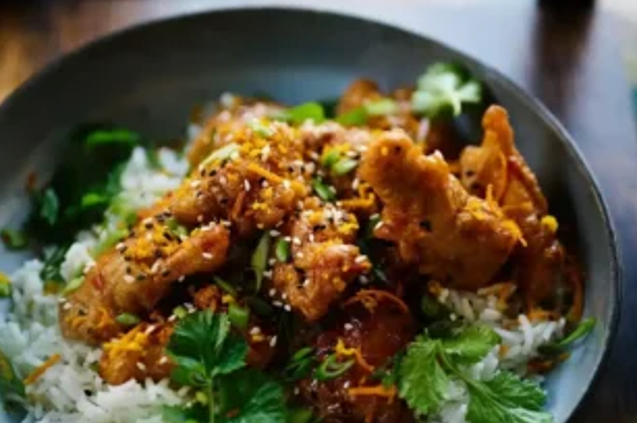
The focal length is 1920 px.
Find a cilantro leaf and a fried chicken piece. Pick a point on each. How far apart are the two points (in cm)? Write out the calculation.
Cilantro leaf: pixel (507, 413), depth ≈ 58.8 cm
Fried chicken piece: pixel (517, 204), depth ≈ 63.8 cm
Difference across the image ≈ 6.5 cm
Depth difference = 63.8 − 58.8 = 5.0 cm
Straight-line distance = √(difference across the image² + depth difference²) = √(6.5² + 5.0²) = 8.2 cm
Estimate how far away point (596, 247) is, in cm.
63.3
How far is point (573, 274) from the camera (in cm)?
64.1
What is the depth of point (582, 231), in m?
0.645
